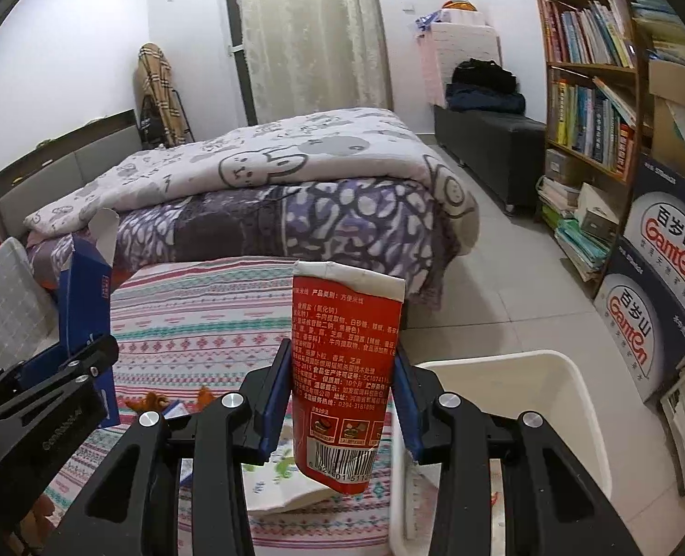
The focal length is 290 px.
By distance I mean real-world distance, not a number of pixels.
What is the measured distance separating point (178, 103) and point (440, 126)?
2.437m

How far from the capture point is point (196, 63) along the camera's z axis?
6.184 feet

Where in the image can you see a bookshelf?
[593,77]

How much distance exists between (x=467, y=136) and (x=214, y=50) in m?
2.385

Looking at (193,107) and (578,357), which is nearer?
(578,357)

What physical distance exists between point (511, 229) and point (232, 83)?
2592 millimetres

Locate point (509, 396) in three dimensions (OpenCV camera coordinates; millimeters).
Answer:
(212, 151, 295)

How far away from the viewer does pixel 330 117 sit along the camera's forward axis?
4.104 feet

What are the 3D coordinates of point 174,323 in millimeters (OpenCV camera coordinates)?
(-259, 69, 380)

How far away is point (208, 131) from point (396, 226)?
8.987 ft

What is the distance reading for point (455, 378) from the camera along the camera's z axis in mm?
288

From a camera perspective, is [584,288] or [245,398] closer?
[245,398]

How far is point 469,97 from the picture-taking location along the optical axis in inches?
51.13

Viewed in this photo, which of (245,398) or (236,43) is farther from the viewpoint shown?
(236,43)

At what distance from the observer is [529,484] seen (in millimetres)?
42

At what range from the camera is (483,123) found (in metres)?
1.047

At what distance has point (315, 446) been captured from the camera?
0.312 feet

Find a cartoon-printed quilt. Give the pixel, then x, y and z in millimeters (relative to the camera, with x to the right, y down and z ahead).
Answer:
[274,170], at (-137, -216, 532)

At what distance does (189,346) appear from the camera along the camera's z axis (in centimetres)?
34.5
